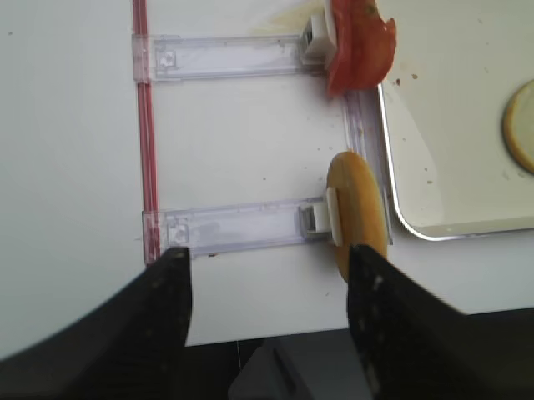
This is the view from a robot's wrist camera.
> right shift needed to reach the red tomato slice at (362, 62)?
yes
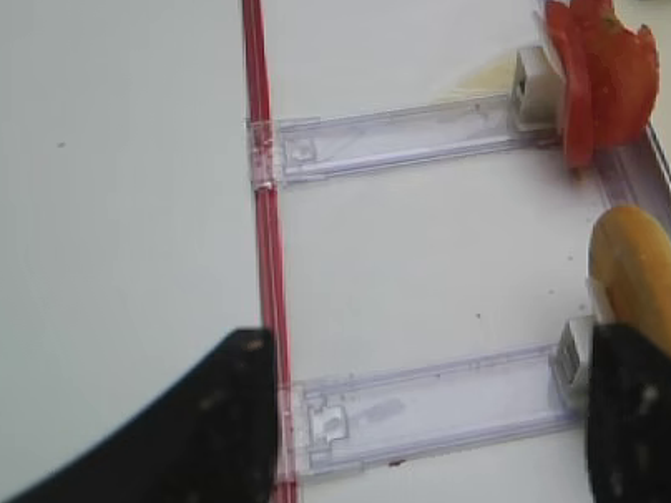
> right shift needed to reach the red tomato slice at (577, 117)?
yes
